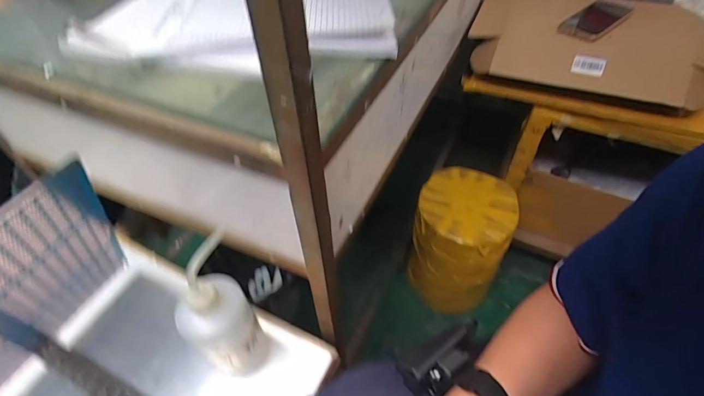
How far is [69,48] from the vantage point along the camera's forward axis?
43.6cm

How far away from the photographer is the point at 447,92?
4.292 feet

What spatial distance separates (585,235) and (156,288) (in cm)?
98.1

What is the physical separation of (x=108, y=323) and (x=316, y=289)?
30.8 cm

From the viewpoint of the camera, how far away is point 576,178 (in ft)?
3.514

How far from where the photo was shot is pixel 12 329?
1.586ft

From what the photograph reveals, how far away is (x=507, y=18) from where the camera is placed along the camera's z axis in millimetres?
857

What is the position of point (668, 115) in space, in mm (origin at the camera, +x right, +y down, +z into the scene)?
(562, -146, 668)

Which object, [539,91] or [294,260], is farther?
[539,91]

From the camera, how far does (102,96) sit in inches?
15.43

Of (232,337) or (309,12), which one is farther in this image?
(309,12)

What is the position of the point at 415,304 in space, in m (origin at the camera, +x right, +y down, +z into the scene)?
(0.181, 0.306, 1.080)

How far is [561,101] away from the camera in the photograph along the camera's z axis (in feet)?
2.352

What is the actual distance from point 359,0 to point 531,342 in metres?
0.477

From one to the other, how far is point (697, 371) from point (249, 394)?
0.453m

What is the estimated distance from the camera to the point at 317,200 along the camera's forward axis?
34.9cm

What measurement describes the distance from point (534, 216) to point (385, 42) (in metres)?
0.751

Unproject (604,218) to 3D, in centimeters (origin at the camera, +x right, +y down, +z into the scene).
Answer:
(61.4, 5.0, 91.6)

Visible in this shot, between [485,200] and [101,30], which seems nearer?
[101,30]

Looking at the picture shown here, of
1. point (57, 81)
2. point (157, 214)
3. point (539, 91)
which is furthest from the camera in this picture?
point (539, 91)

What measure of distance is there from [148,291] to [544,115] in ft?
2.583

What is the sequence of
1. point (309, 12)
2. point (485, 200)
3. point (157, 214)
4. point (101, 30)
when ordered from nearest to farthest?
point (101, 30) → point (157, 214) → point (309, 12) → point (485, 200)

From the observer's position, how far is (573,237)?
986mm
